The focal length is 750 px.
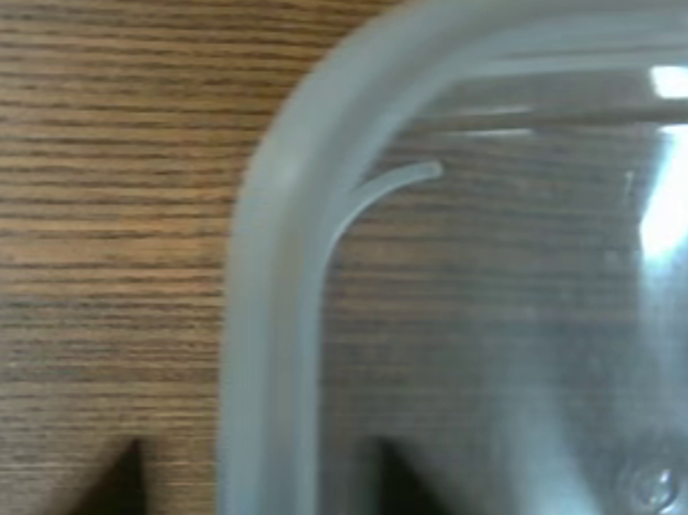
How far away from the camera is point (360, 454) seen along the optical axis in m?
0.157

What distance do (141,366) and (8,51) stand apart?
0.064 m

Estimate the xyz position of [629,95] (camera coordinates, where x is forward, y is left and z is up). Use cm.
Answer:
(15.6, -5.7, 3.3)

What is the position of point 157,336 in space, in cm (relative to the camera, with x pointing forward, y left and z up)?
(14.4, 3.6, -1.5)

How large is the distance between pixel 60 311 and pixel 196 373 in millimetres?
29

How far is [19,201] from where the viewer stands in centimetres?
13.3

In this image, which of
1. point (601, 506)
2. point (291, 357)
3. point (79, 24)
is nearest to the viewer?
point (79, 24)

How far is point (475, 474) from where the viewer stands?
16.4 centimetres

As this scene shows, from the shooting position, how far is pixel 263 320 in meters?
0.148

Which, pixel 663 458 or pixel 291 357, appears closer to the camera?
pixel 291 357

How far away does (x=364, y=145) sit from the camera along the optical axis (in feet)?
0.477

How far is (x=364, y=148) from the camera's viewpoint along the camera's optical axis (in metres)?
0.146

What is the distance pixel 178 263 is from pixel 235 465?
0.043 metres

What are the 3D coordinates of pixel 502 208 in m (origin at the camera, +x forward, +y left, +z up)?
(0.154, -0.031, 0.010)

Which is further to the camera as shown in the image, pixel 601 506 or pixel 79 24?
pixel 601 506

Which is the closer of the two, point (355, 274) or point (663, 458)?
point (355, 274)

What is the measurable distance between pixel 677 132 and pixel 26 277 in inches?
5.26

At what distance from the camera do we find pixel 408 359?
0.511 ft

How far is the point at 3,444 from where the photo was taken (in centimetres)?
14.1

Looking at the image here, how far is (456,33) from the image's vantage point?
0.477 feet

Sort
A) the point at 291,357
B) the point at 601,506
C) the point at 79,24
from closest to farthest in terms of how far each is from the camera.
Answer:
the point at 79,24 < the point at 291,357 < the point at 601,506

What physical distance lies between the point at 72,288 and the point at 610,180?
0.110 meters

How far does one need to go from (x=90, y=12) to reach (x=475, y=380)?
4.14 inches
